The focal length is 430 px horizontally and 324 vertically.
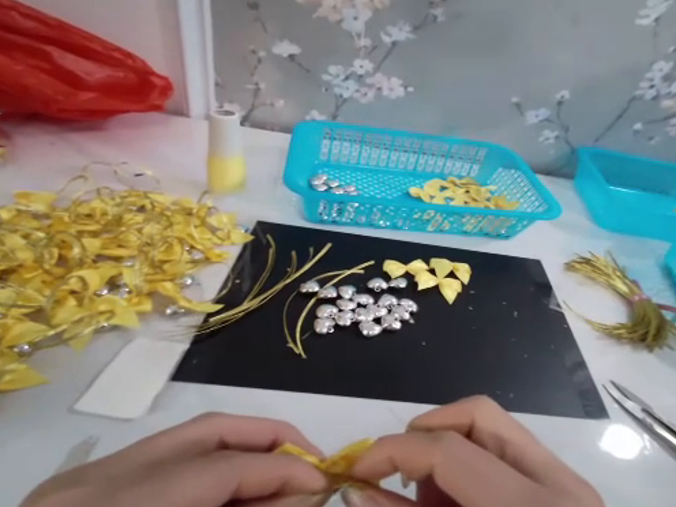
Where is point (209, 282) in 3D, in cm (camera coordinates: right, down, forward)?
(-9.9, 2.9, 35.5)

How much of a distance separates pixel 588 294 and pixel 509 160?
0.238m

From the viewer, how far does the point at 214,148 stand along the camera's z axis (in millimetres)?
413

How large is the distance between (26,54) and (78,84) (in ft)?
0.157

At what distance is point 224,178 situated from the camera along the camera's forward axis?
1.428 feet

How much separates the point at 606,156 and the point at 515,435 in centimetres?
59.9

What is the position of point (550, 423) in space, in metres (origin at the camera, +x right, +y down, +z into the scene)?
(0.145, 0.153, 0.287)

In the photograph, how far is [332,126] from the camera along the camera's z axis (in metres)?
0.520

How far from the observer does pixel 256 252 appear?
390 mm

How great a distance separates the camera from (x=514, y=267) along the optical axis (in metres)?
0.424

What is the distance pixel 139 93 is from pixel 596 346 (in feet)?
1.901

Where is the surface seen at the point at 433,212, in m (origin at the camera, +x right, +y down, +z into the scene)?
(0.107, -0.062, 0.473)

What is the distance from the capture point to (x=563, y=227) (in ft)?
1.665

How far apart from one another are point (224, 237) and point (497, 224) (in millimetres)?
289

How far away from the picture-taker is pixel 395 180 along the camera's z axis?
1.749 ft

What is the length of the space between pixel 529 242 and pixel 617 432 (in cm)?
25.6

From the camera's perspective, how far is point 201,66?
0.553 metres

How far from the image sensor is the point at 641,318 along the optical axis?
368 millimetres
